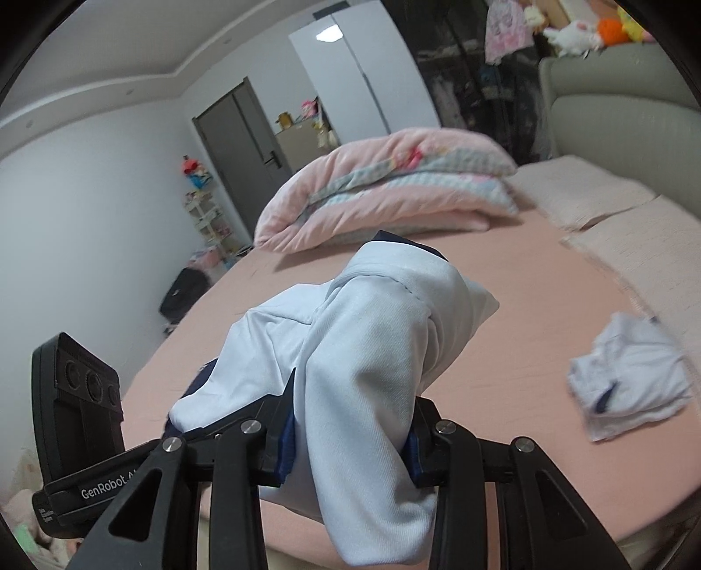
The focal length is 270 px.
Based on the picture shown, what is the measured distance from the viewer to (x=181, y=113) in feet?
7.14

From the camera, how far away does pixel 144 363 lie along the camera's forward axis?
1.73 m

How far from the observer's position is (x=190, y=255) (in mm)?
2342

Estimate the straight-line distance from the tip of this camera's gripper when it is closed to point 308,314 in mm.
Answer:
43

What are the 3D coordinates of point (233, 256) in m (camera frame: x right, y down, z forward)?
(-1.225, -0.502, 2.615)

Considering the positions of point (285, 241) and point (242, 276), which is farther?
point (242, 276)

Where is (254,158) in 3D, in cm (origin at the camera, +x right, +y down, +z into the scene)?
(-105.9, -161.1, 254.0)

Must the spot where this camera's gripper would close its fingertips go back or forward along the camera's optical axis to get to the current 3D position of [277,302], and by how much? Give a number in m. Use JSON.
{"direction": "forward", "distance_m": 0.031}

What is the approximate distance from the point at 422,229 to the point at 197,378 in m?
0.77

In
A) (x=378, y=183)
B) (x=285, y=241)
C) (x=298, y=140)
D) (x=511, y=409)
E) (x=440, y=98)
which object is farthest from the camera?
(x=298, y=140)

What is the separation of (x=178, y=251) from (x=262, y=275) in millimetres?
1748

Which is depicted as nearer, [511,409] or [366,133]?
[511,409]

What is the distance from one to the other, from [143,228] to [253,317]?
2597 millimetres

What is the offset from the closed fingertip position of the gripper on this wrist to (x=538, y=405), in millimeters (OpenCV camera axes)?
(254, 101, 149)

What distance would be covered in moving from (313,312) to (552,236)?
733 millimetres

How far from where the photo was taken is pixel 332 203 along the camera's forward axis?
2.869 ft

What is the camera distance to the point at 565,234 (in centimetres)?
54.0

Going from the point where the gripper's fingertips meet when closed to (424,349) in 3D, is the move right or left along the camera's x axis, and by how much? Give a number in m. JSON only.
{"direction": "right", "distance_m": 0.027}

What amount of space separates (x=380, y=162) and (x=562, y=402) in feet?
2.58

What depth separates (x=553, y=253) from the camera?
50.7cm

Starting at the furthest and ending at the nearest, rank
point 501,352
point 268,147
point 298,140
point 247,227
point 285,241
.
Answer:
point 247,227, point 268,147, point 298,140, point 285,241, point 501,352

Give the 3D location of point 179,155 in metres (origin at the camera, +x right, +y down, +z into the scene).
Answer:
(-1.910, -1.666, 2.234)

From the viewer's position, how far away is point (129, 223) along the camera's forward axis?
67.35 inches

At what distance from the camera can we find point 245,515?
0.04 metres

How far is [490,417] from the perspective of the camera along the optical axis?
0.30 metres

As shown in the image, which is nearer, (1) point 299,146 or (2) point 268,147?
(1) point 299,146

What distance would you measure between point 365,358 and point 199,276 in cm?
248.7
